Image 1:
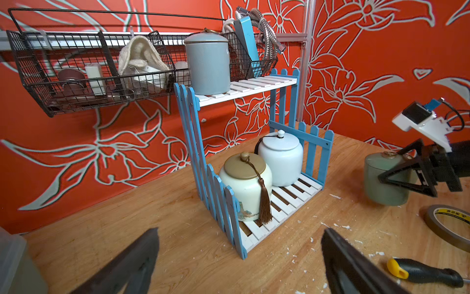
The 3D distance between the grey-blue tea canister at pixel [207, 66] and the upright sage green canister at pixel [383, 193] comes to 17.4 inches.
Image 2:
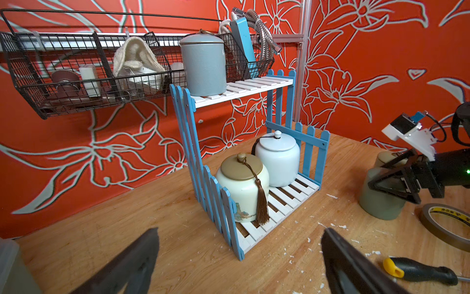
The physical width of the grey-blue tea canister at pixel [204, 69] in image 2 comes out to 2.9 inches.
